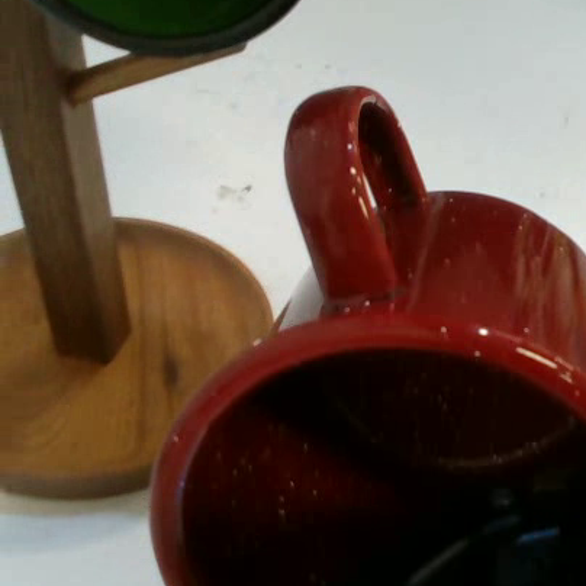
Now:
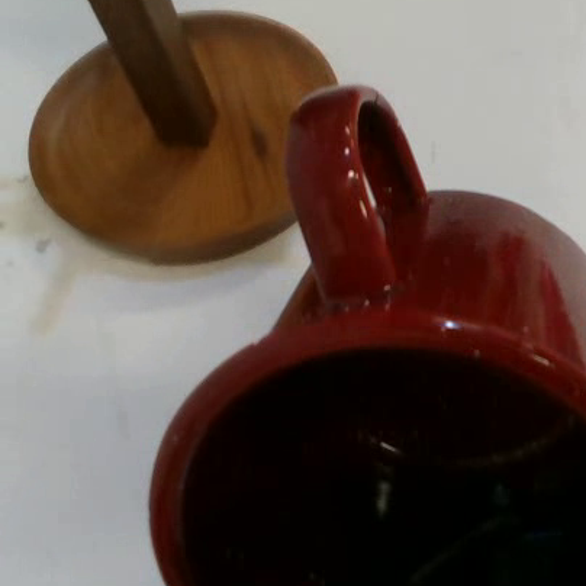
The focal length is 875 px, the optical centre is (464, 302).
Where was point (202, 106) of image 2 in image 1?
[115, 318]
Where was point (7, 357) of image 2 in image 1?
out of view
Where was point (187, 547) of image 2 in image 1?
on the gripper
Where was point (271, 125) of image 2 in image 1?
[189, 351]
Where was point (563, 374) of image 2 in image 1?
moved
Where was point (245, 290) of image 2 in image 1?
[111, 542]
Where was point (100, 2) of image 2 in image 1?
[32, 191]
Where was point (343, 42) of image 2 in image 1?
[286, 277]
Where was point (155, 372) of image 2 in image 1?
out of view
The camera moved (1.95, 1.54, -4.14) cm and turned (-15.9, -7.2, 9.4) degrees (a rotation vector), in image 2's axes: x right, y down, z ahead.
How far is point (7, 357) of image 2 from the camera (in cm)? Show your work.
Same point in image 1: out of view, so can't triangulate
Estimated depth ~ 37.7 cm
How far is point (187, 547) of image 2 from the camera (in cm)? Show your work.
Same point in image 1: it moves with the camera, so can't triangulate
Estimated depth ~ 15.0 cm
